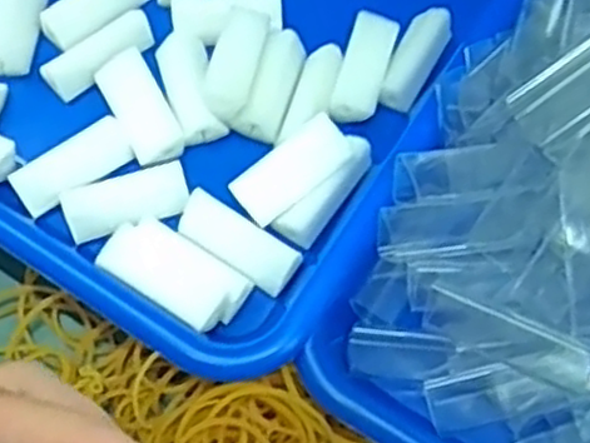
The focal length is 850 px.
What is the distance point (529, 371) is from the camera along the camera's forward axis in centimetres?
28.7

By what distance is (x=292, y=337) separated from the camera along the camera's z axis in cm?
28.4

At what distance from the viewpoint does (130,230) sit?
302 mm

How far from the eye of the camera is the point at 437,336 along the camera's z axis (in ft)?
0.962

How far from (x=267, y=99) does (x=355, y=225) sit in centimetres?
6.6

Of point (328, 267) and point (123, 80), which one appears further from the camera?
point (123, 80)

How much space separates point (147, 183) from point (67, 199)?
0.031 m

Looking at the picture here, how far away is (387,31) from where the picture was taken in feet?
1.139

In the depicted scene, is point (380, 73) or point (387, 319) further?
point (380, 73)

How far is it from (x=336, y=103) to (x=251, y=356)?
0.357 feet

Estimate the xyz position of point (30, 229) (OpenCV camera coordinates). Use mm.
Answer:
(-94, 3, 303)

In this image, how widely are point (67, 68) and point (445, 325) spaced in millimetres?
179

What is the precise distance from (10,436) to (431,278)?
16.1 centimetres

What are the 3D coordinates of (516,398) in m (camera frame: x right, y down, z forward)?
(0.075, 0.060, 0.289)

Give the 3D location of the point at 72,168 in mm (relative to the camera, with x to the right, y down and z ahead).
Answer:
(-85, -20, 322)

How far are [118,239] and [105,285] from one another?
0.018 m

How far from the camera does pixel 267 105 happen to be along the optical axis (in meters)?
0.331

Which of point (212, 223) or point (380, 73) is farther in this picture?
point (380, 73)

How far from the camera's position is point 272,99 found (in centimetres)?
33.3

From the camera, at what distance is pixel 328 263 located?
0.296 m

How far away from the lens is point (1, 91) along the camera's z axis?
33.5cm
